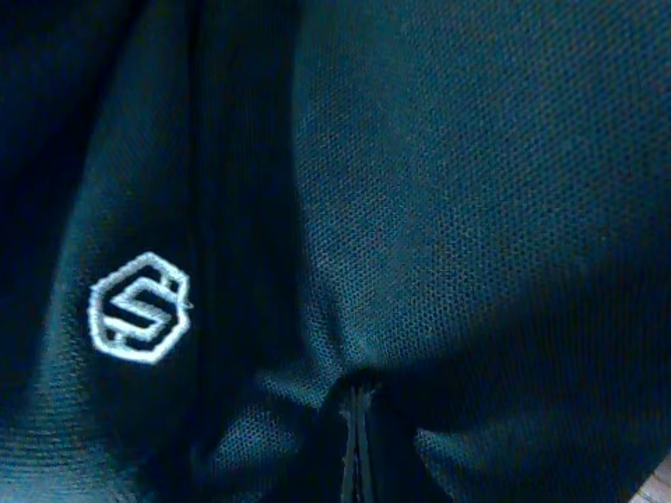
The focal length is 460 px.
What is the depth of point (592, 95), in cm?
7.1
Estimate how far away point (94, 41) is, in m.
0.091
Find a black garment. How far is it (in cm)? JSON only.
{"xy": [466, 193], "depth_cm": 8.2}
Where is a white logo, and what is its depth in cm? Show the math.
Location: (140, 294)
Edge pixels: (139, 256), (139, 362)
Span in pixels = 362 − 256 = 106 px
Actual span ≈ 2.2 cm
Depth = focal length × actual span ÷ span in pixels = 460 × 2.2 ÷ 106 = 9.5 cm
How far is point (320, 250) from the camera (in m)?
0.093
